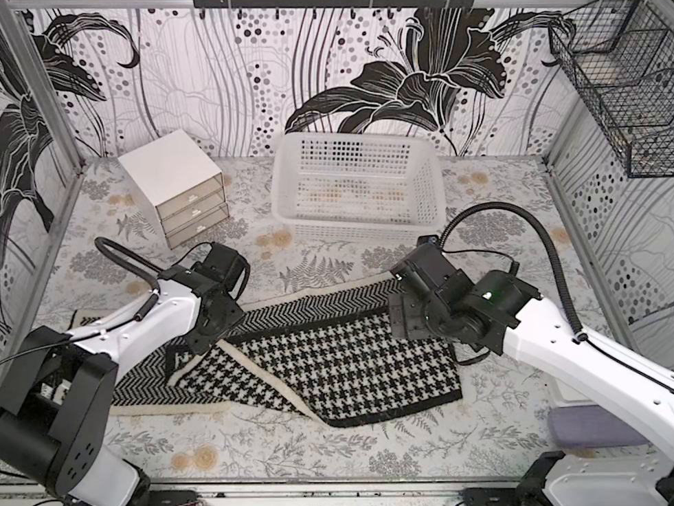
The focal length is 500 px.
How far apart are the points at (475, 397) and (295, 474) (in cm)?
33.1
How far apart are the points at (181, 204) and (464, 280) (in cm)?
58.6
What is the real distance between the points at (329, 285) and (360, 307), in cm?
7.8
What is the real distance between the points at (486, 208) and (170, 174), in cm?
60.4
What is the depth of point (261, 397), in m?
0.842
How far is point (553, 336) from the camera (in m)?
0.506
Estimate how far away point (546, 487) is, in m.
0.632
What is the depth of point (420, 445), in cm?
81.9
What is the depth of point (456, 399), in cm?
85.2
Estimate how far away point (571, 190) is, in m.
1.216
